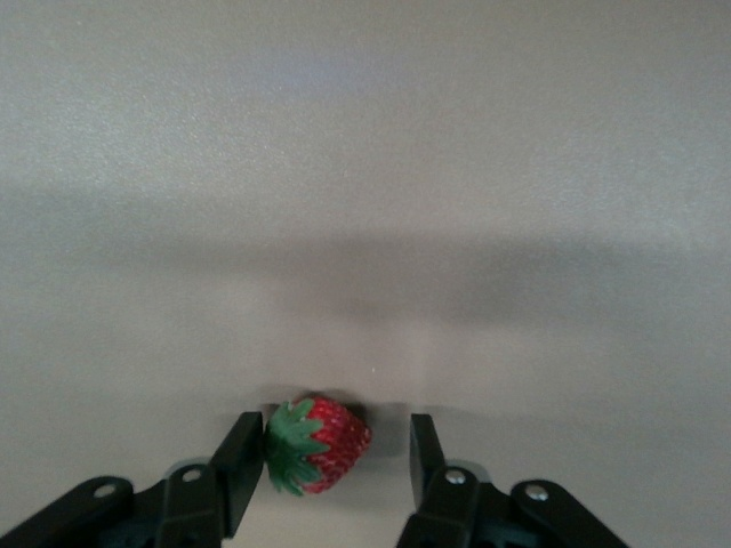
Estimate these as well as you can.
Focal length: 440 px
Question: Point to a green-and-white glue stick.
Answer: I can't spot any green-and-white glue stick.

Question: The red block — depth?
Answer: I don't see a red block.

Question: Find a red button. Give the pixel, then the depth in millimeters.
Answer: I don't see any red button in this image.

Question: Tell me the distance from the camera to point (376, 331).
Answer: It's 154 mm away.

Question: Find the depth of the strawberry.
Answer: Looks like 140 mm.

